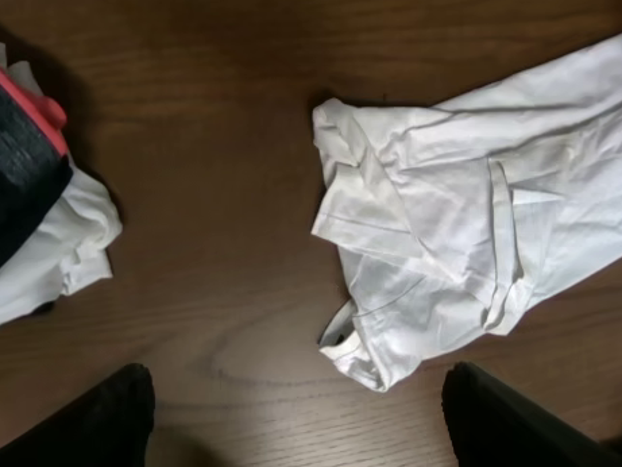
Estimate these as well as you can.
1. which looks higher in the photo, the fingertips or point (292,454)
The fingertips.
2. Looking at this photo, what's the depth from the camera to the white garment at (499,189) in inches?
Roughly 16 inches.
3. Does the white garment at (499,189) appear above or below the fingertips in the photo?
Above.
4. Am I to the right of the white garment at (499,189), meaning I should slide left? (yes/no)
no
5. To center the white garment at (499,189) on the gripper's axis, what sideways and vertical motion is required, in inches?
7 inches right, then 3 inches down.
